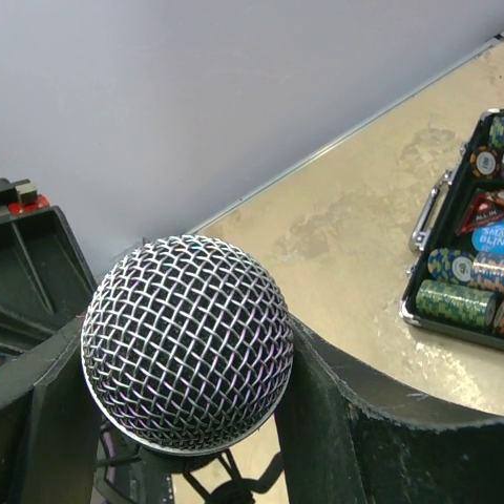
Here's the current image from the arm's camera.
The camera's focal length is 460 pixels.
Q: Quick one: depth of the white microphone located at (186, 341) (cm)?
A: That's 9cm.
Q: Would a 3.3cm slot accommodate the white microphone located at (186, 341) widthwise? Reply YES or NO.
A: NO
